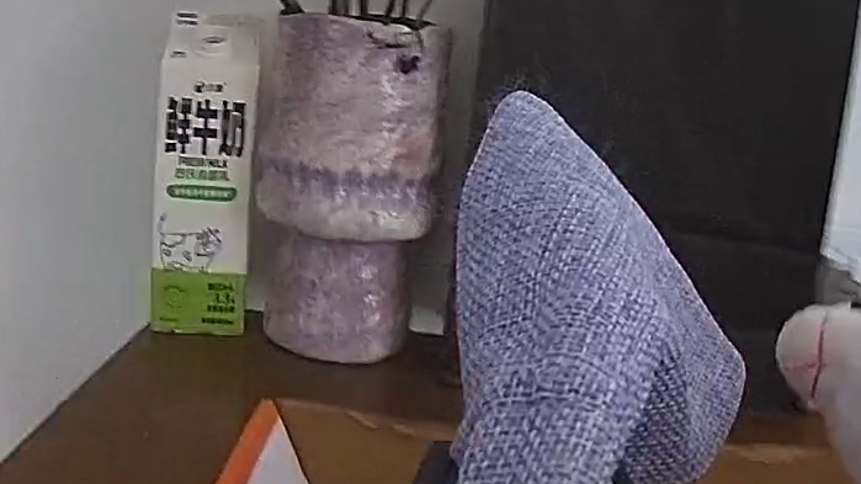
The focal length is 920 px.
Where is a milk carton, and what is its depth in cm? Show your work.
Pixel: (205, 180)
Endpoints: (196, 333), (211, 16)
Span in the image = sqrt((211 - 196)**2 + (333 - 16)**2) = 317 px
Actual span ~ 23.2 cm
Depth = focal length * actual span / span in the image = 920 * 23.2 / 317 = 67.3 cm
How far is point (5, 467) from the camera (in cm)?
42.7
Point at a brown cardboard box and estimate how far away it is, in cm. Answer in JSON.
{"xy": [779, 473], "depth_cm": 42.8}
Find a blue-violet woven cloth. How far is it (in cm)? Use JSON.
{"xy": [575, 326], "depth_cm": 12.7}
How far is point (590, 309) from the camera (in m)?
0.13
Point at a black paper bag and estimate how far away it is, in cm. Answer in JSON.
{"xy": [675, 104], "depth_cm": 61.0}
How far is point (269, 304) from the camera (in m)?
0.66
